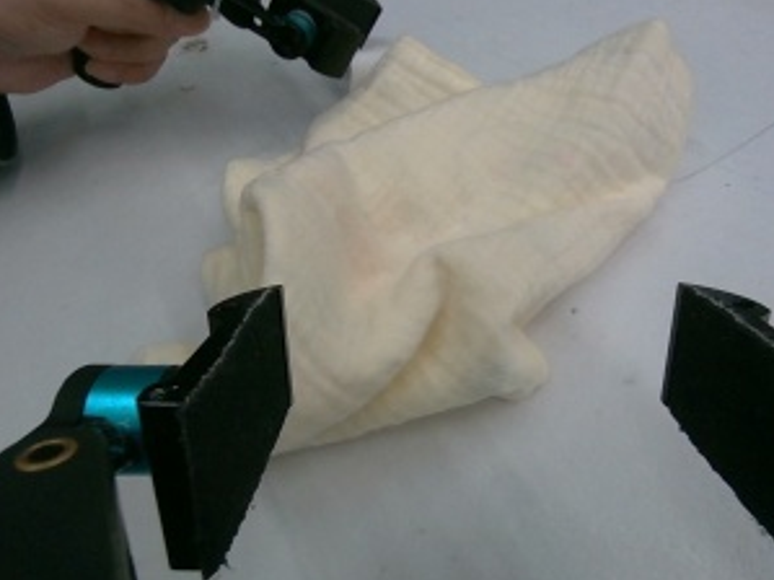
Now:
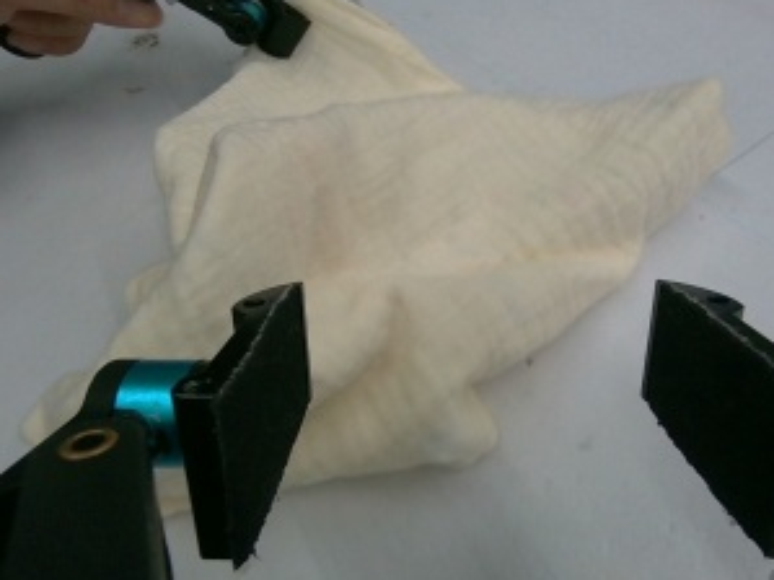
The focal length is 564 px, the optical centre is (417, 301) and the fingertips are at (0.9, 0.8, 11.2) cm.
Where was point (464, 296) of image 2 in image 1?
[494, 254]
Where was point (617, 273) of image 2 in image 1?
[629, 214]
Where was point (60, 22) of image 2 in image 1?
[135, 45]
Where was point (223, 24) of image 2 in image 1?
[270, 37]
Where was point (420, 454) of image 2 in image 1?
[484, 388]
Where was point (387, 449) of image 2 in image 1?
[453, 389]
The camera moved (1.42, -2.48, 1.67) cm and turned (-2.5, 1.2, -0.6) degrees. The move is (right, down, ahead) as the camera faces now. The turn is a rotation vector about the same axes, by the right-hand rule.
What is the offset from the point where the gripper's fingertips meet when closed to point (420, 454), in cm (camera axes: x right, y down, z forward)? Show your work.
Match in image 1: (484, 388)
Lens distortion: small
Without the rotation = (484, 388) rotated by (2.5, -1.2, 0.6) degrees = (471, 363)
Parallax in y = 363 - 454 = -91 px
Pixels from centre = 363 - 301 = 62 px
Depth = (focal length * move down - pixels from centre * move ahead) / parallax = (564 * (-2.48) - 62 * 1.67) / (-91) = (-1398.72 - 103.54) / (-91) = -1502.26 / (-91) = 16.5 cm
Right of the camera = (x - centre x) * depth / focal length = (420 - 417) * 16.5 / 564 = 0.1 cm
Down from the camera = (y - centre y) * depth / focal length = (454 - 301) * 16.5 / 564 = 4.5 cm
From the fingertips = (right, down, depth) - fingertips = (0.1, 4.5, 16.5) - (0.9, 0.8, 11.2) = (-0.8, 3.7, 5.3) cm
Is that point where the fingertips would close? no
